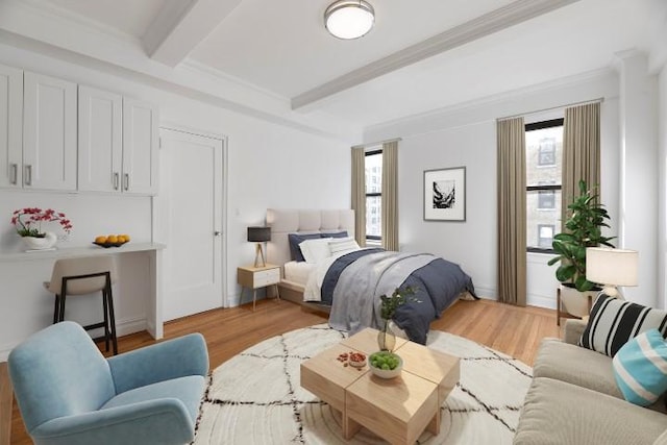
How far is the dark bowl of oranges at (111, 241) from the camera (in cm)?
286.4
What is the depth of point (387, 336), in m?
1.927
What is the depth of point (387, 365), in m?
1.722
